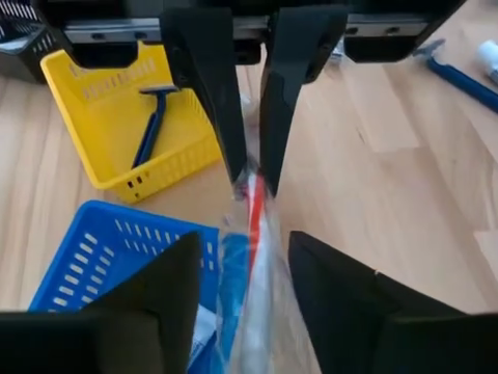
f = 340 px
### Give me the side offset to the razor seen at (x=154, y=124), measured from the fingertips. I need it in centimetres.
Approximately 6.6 cm left.

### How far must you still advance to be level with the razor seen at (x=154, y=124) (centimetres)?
About 20.4 cm.

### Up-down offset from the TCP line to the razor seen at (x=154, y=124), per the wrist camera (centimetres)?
Roughly 0.8 cm up.

